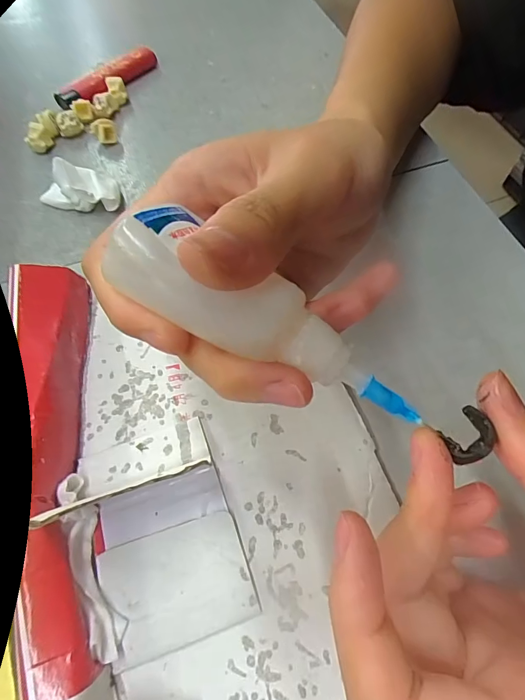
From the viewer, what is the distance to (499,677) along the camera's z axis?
0.303 feet

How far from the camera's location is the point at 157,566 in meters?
0.147

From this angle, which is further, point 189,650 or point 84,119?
point 84,119

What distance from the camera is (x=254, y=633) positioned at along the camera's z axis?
0.461 ft

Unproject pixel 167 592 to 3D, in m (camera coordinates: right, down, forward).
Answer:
(-0.034, 0.086, 0.143)

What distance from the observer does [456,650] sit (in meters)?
0.102

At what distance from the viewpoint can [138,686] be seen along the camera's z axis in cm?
13.3

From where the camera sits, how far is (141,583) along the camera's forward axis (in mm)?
144

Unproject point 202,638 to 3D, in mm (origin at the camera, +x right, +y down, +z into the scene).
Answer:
(-21, 99, 139)

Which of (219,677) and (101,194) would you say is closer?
(219,677)

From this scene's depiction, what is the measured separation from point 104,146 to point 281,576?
0.268 m

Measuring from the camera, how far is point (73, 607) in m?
0.127

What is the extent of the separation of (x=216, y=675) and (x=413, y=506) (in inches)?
3.63

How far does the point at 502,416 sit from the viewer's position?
109 mm

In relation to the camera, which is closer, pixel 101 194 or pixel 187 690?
pixel 187 690

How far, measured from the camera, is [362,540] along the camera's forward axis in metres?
0.095

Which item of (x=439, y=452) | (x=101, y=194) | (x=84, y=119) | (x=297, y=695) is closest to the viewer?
(x=439, y=452)

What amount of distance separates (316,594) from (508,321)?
153mm

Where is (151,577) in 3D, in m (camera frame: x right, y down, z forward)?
(-0.040, 0.082, 0.145)

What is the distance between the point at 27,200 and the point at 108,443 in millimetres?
168

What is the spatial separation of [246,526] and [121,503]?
4.8 centimetres

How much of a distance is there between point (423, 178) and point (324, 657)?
0.818 feet

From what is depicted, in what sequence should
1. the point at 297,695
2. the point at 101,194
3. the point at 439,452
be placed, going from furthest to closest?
the point at 101,194
the point at 297,695
the point at 439,452
